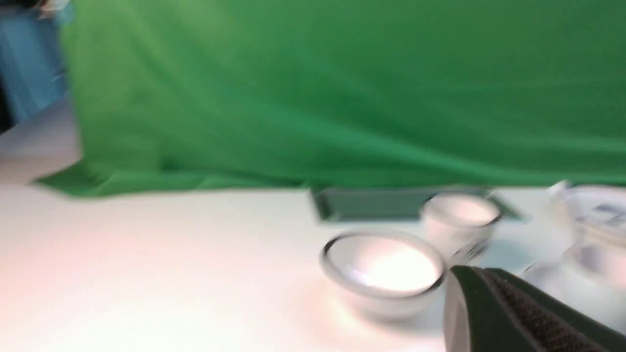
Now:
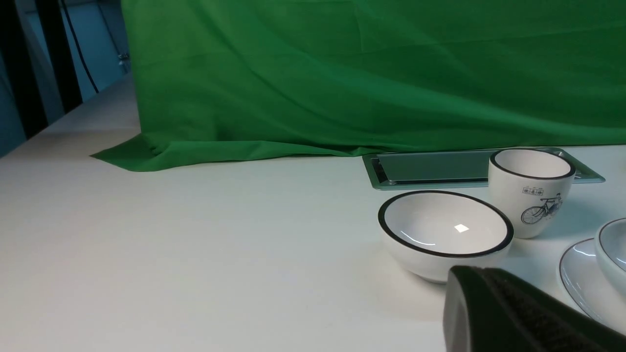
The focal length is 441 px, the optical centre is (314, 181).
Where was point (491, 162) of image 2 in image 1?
[424, 206]
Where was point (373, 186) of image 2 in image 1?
[318, 222]
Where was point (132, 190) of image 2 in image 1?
[70, 223]
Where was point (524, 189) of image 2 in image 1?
[455, 234]
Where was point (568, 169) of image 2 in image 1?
[495, 214]
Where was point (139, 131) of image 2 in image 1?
[80, 157]
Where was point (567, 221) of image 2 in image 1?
[492, 260]
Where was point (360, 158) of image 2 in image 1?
[306, 192]
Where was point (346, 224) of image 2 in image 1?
[292, 261]
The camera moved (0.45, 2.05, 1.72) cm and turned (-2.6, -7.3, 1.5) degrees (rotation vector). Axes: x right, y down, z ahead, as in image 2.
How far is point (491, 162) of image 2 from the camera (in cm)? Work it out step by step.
Match in image 1: (424, 206)
Lens distortion: small
With the camera's turn undone = (424, 206) rotated by (2.6, 7.3, -1.5) degrees = (486, 183)
Disparity in y = 183 - 162 = 21 px
Pixels from centre = 183 - 181 = 2 px
Depth = (focal length * move down - pixels from centre * move ahead) / disparity = (441 * 2.05 - 2 * 1.72) / 21 = (904.05 - 3.44) / 21 = 900.61 / 21 = 42.9 cm
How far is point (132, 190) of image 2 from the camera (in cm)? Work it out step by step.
Match in image 1: (70, 223)
Lens distortion: small
With the camera's turn undone = (70, 223) rotated by (2.6, 7.3, -1.5) degrees = (140, 206)
Disparity in y = 206 - 190 = 16 px
Pixels from centre = 206 - 181 = 25 px
Depth = (focal length * move down - pixels from centre * move ahead) / disparity = (441 * 2.05 - 25 * 1.72) / 16 = (904.05 - 43) / 16 = 861.05 / 16 = 53.8 cm
